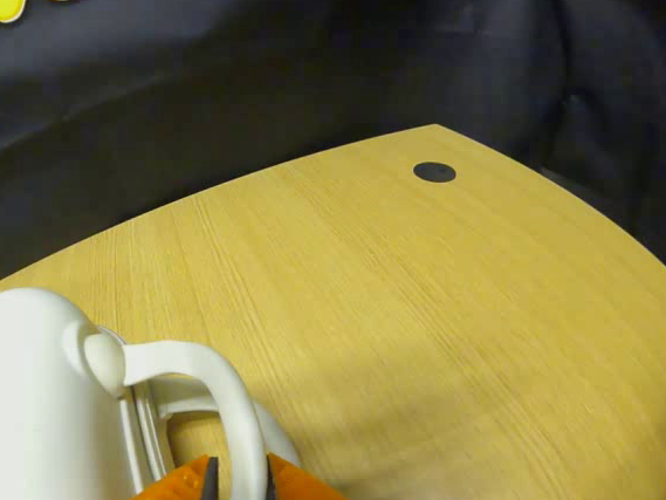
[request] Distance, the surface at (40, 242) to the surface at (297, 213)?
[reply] 0.331 metres
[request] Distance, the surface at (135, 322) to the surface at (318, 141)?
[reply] 0.350 metres
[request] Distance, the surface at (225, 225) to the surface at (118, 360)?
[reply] 0.279 metres
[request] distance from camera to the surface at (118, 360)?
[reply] 0.143 metres
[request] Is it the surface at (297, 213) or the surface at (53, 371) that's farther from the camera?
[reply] the surface at (297, 213)
